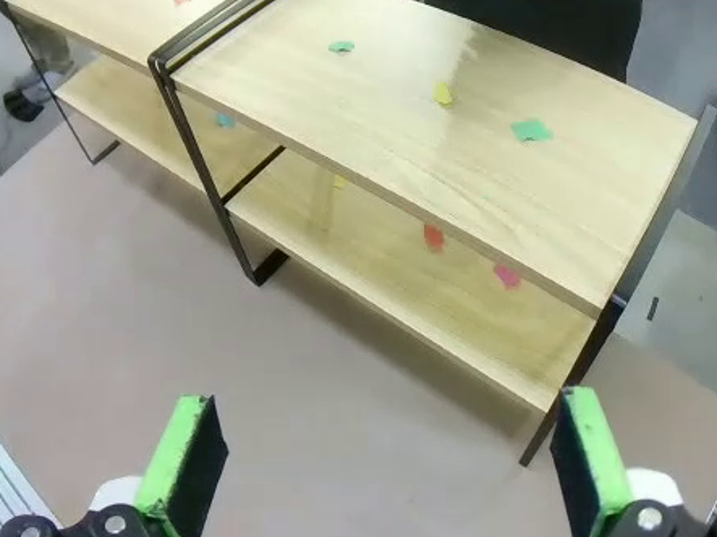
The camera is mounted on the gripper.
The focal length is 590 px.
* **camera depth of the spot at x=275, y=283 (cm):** 75
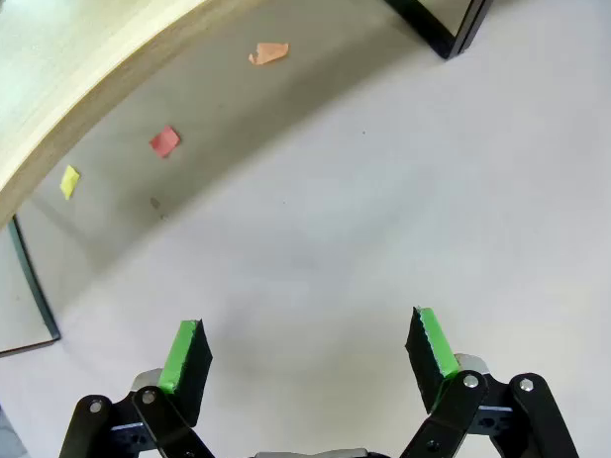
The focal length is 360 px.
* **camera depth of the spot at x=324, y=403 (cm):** 23
